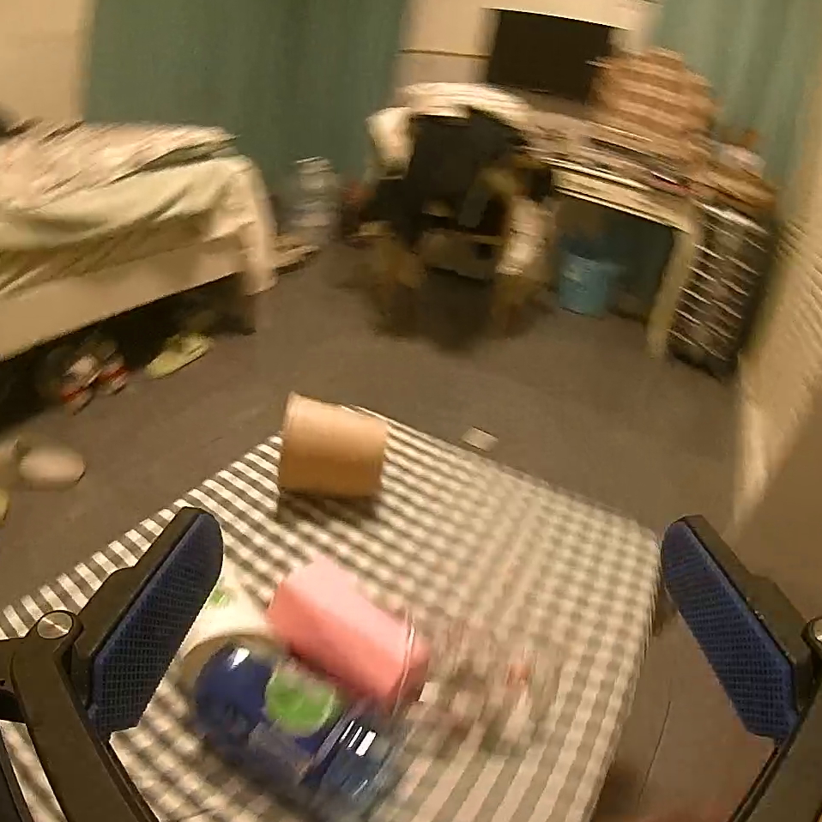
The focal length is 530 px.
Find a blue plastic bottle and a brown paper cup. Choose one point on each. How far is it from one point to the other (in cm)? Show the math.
Blue plastic bottle: pixel (280, 721), depth ~ 21.4 cm
Brown paper cup: pixel (332, 445), depth ~ 43.3 cm
Difference across the image ~ 11.3 cm
Depth difference = 43.3 - 21.4 = 21.9 cm
Distance = sqrt(difference across the image**2 + depth difference**2) = sqrt(11.3**2 + 21.9**2) = 24.6 cm
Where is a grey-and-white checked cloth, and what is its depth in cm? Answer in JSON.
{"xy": [461, 534], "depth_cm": 44.8}
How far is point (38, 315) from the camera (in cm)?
102.1
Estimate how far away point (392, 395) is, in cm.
160.5
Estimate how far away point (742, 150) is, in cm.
200.9
